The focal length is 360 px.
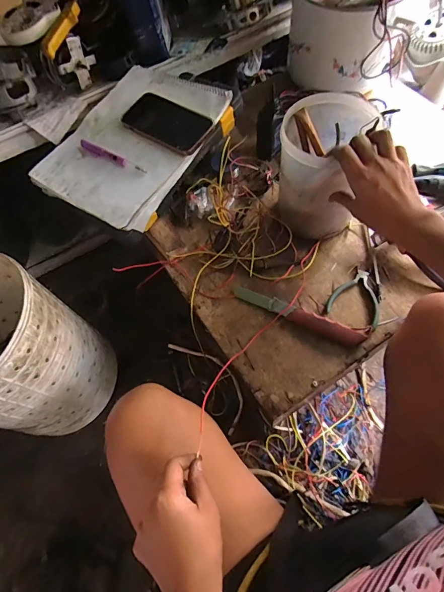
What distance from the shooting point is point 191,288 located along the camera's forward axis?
1.958 ft

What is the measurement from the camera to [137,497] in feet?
1.429

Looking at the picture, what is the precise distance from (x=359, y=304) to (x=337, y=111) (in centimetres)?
29.3

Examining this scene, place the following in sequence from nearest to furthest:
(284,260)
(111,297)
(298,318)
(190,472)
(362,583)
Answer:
(362,583) → (190,472) → (298,318) → (284,260) → (111,297)

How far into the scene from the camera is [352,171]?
17.36 inches

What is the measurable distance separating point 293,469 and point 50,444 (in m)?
0.520

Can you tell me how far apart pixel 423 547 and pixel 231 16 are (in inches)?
33.30

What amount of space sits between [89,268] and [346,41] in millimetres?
700

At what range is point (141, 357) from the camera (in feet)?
3.009

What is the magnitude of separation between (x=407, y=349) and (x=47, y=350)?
0.537 metres

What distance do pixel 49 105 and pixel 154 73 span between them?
0.205m

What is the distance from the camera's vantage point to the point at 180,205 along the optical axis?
0.669 meters

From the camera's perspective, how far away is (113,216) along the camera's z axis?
559mm

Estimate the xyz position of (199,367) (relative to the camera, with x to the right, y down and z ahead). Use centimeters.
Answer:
(-5.2, 16.8, 84.5)

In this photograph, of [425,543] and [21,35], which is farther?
[21,35]

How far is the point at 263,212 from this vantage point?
61.9 cm

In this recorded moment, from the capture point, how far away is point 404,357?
0.503 m

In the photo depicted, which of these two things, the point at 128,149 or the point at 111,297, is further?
the point at 111,297

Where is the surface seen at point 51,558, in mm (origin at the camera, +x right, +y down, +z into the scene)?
(-319, 490, 675)

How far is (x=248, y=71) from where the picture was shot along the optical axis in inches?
37.20

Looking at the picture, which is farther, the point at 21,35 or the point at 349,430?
the point at 349,430

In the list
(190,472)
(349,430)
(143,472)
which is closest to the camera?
(190,472)

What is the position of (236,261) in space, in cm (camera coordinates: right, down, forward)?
(2.5, -5.8, 60.4)
